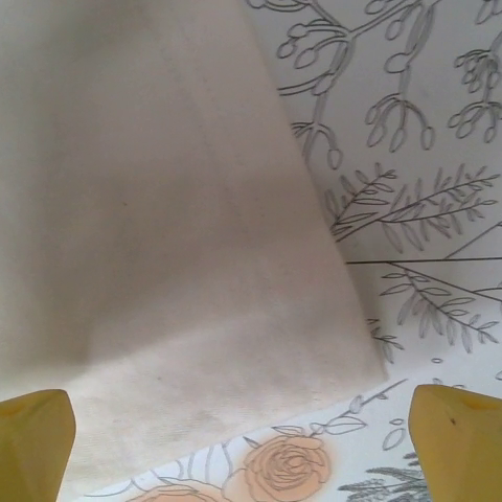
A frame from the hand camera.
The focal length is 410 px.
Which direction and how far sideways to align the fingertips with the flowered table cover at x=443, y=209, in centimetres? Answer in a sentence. For the fingers to line up with the flowered table cover at x=443, y=209, the hand should shift 5 centimetres right.
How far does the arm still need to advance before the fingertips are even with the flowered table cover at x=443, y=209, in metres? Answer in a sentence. To be level with the flowered table cover at x=443, y=209, the gripper must still advance 0.03 metres.
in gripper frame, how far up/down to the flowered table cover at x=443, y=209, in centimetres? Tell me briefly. It's 4 centimetres up in the gripper's frame.
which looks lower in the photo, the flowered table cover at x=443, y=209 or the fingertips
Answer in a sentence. The fingertips are lower in the photo.
